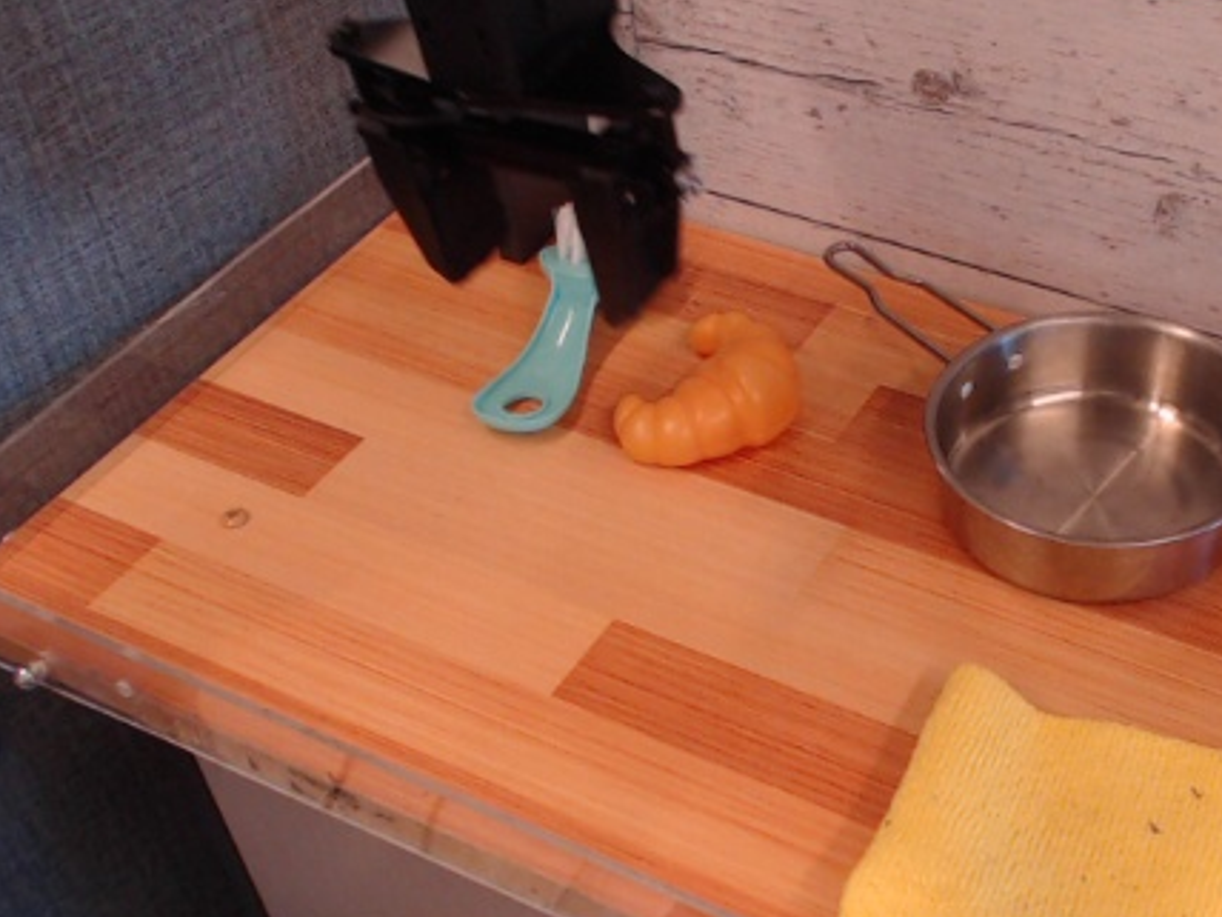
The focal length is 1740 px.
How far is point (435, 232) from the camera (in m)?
0.463
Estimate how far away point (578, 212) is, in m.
0.427
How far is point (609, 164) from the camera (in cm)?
41.7
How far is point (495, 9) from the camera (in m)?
0.398
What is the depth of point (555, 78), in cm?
41.8
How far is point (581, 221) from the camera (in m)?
0.429
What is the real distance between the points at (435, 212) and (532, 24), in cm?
7.0
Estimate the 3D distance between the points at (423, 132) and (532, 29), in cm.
5.2
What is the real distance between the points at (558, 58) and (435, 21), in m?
0.031
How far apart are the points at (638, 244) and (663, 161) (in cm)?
3.5
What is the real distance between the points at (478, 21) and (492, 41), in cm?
0.5
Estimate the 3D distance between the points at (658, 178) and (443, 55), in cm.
5.8
